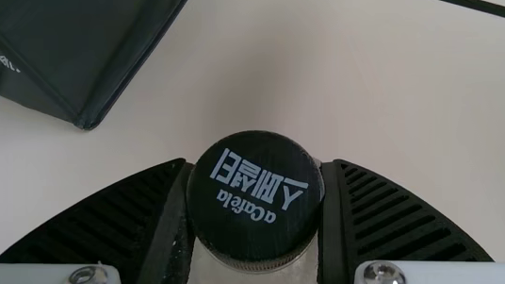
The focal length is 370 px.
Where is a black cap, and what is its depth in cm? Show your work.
Location: (256, 187)
Endpoints: (240, 266), (267, 132)
Size in pixels = sqrt((267 - 240)**2 + (266 - 132)**2) = 137 px
Real size ~ 4.0 cm
Distance = focal length * real size / size in pixels = 370 * 4.0 / 137 = 10.8 cm
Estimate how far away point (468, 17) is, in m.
0.389
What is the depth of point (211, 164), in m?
0.108
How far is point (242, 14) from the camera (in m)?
0.390
